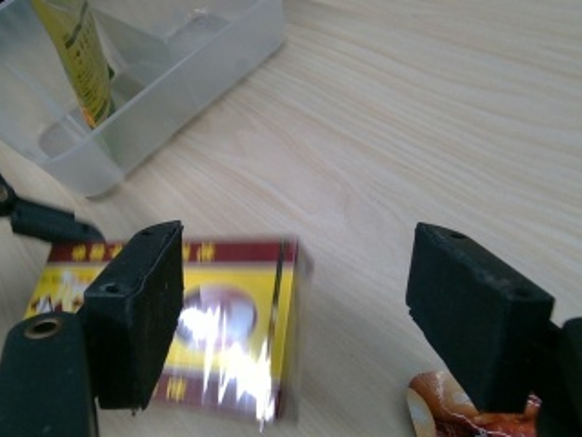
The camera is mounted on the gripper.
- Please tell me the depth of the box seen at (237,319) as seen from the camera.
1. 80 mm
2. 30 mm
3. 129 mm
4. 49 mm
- 3
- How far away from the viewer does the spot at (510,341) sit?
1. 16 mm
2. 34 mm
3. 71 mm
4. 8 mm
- 3
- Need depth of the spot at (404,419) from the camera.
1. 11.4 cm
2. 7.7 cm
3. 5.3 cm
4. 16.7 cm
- 4
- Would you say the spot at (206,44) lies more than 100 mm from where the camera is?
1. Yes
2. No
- 1
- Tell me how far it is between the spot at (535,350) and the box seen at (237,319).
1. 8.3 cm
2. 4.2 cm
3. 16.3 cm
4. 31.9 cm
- 1
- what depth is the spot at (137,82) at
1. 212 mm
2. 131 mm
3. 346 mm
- 3
